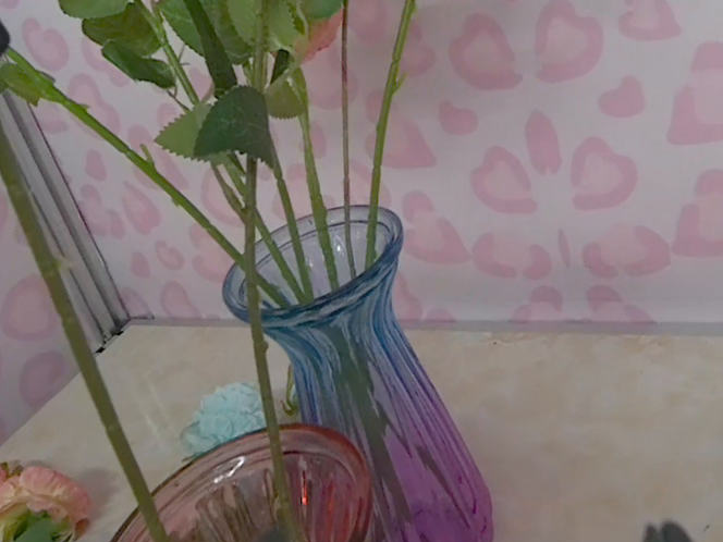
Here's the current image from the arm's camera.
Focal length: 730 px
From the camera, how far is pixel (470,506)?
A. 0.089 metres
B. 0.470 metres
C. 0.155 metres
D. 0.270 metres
B
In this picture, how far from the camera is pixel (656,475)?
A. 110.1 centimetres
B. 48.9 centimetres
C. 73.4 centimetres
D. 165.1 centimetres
B
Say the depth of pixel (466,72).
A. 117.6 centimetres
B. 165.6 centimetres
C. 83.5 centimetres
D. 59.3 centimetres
D
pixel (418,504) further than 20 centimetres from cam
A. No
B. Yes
B
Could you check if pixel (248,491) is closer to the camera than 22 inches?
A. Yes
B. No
A
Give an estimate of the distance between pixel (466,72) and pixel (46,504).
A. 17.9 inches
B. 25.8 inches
A
